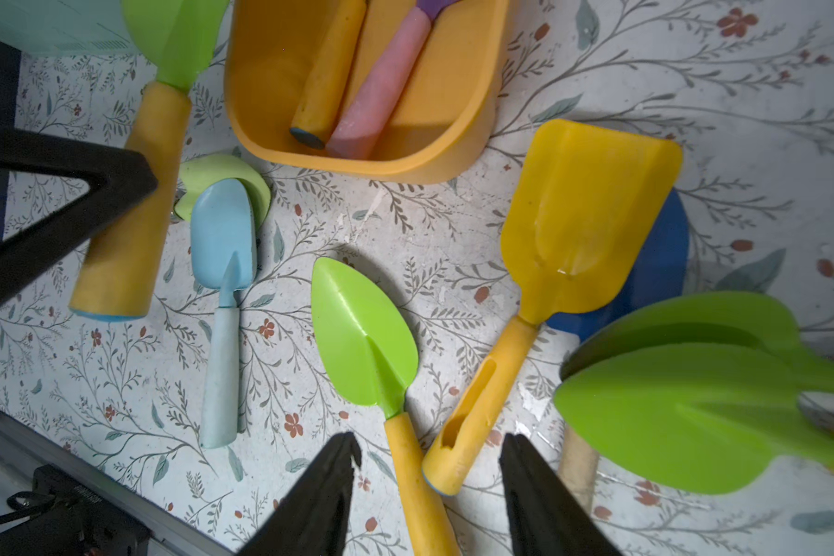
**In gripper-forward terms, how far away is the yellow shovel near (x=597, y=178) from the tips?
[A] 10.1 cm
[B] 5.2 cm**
A

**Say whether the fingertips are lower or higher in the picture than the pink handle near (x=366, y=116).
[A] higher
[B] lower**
B

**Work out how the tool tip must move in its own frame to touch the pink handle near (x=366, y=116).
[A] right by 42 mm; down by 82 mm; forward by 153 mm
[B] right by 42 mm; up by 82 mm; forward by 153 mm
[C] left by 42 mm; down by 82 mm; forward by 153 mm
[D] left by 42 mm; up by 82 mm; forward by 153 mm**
D

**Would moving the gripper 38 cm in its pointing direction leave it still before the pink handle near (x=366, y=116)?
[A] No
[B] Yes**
A

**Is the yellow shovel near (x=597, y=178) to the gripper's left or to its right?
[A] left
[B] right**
B

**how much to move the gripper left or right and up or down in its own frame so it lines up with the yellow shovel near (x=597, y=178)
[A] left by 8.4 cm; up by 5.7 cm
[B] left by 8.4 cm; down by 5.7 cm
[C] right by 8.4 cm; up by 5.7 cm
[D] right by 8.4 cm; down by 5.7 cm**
C

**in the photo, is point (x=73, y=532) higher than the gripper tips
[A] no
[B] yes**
A

